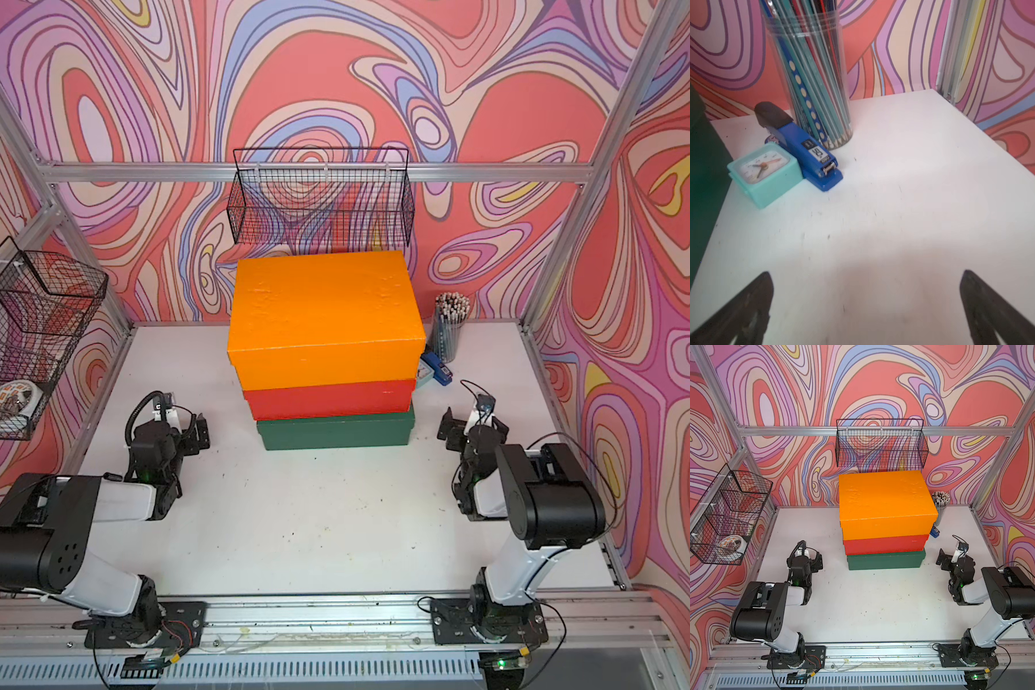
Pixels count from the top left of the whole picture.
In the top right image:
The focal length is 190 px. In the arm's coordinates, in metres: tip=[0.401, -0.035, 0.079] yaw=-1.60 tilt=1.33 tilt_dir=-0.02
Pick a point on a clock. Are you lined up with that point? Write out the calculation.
Clock: at (764, 173)
Going straight down, the gripper lands at: (872, 324)
Gap right in the picture ~ -0.118 m
Gap up in the picture ~ 0.123 m
Picture right, in the arm's axes = (cos(yaw), sin(yaw)) = (cos(-1.60), sin(-1.60)) = (-0.029, -1.000)
Picture up, in the arm's axes = (-sin(yaw), cos(yaw)) = (1.000, -0.029)
Move = gap right * picture right + gap up * picture up = -0.118 * (-0.029, -1.000) + 0.123 * (1.000, -0.029) = (0.126, 0.114) m
Goal = tip + move = (0.401, -0.035) + (0.126, 0.114) = (0.527, 0.079) m
Distance to move = sqrt(0.126**2 + 0.114**2) = 0.170 m
Lined up (within 0.02 m)? 0.170 >= 0.02, so no
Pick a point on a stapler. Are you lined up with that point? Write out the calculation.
Stapler: at (810, 150)
Going straight down, the gripper lands at: (872, 324)
Gap right in the picture ~ -0.068 m
Gap up in the picture ~ 0.142 m
Picture right, in the arm's axes = (cos(yaw), sin(yaw)) = (cos(-1.60), sin(-1.60)) = (-0.029, -1.000)
Picture up, in the arm's axes = (-sin(yaw), cos(yaw)) = (1.000, -0.029)
Move = gap right * picture right + gap up * picture up = -0.068 * (-0.029, -1.000) + 0.142 * (1.000, -0.029) = (0.144, 0.064) m
Goal = tip + move = (0.401, -0.035) + (0.144, 0.064) = (0.545, 0.029) m
Distance to move = sqrt(0.144**2 + 0.064**2) = 0.158 m
Lined up (within 0.02 m)? 0.158 >= 0.02, so no
